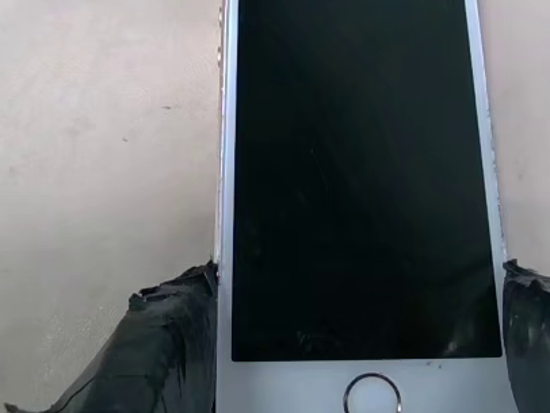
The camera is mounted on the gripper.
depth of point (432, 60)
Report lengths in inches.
About 4.5 in from the camera.
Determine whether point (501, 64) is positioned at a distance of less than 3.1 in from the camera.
no
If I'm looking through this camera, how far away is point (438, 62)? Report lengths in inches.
Approximately 4.5 in.
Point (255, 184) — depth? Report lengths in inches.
It's roughly 4.2 in from the lens.
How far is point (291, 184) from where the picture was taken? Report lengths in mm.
I'd estimate 106 mm.
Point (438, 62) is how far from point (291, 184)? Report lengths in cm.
approx 4.1 cm
